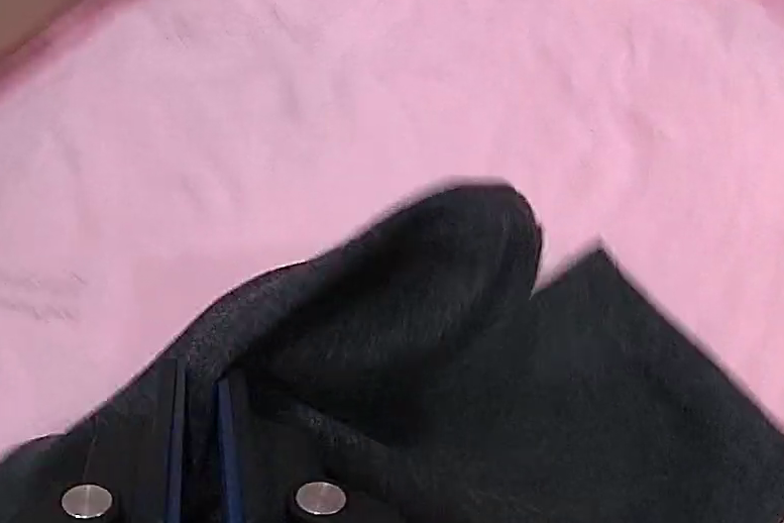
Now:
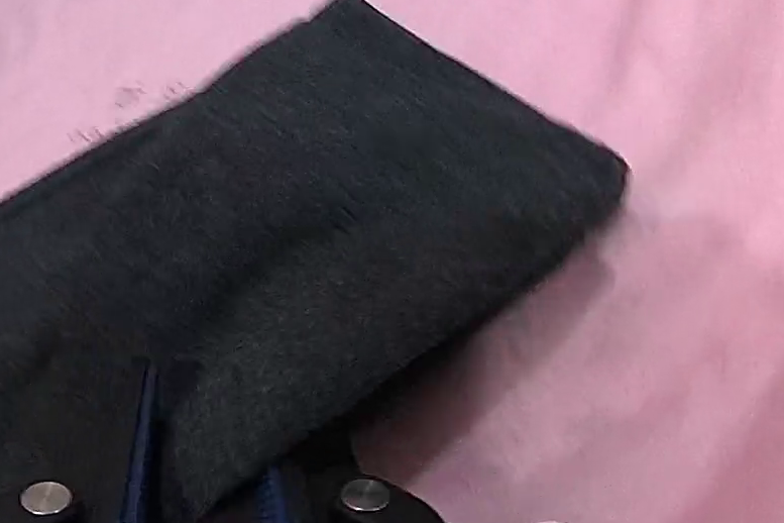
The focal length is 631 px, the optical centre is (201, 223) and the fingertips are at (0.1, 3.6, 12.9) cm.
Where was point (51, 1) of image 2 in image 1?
[254, 156]
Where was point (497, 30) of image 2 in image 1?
[722, 316]
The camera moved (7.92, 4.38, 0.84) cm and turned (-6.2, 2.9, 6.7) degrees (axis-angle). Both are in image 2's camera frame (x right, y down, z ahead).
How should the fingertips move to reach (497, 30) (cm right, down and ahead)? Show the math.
In image 1: (722, 316)
Lens distortion: too large to triangulate
Depth by eye: about 14.1 cm
Right of the camera: about 7.5 cm
Down from the camera: about -4.9 cm
Offset = (right, down, depth) - fingertips = (7.5, -4.9, 14.1) - (0.1, 3.6, 12.9) = (7.4, -8.5, 1.2) cm
Between the fingers? no
